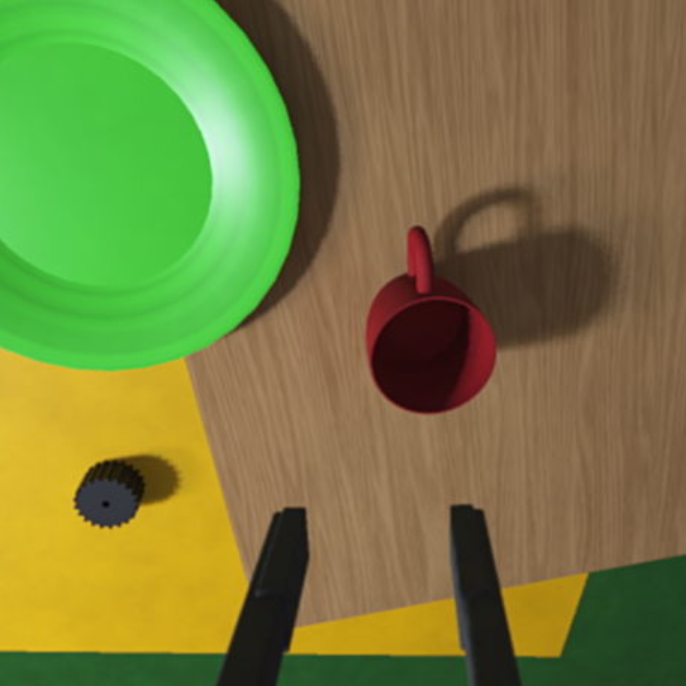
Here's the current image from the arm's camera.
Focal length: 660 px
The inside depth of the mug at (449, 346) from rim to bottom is 63 millimetres.
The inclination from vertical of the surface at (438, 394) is 2°.
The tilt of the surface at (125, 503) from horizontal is 1°.
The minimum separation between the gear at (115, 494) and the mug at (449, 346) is 185 millimetres.
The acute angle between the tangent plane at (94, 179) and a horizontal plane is 0°.
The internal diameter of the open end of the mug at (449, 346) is 72 millimetres.
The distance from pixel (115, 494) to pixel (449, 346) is 244 millimetres.
